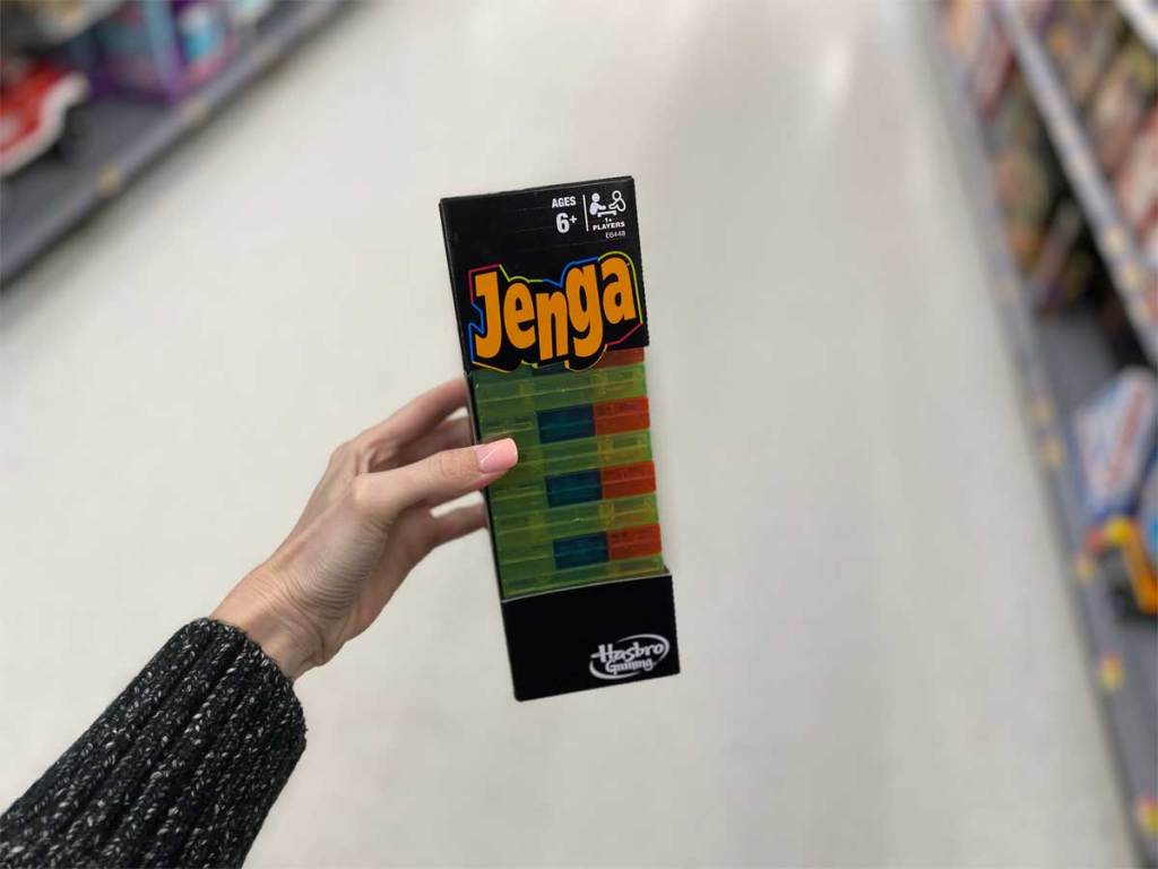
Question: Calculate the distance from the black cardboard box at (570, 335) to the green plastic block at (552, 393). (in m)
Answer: ~0.030 m.

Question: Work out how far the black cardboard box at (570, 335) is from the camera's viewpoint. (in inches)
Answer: ~25.4 in.

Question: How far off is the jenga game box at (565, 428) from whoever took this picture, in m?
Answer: ~0.672 m.

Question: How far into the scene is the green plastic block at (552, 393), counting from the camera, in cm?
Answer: ~66.2 cm.

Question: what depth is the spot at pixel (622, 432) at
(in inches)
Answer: ~26.6 in.

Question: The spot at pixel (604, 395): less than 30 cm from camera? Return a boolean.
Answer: False

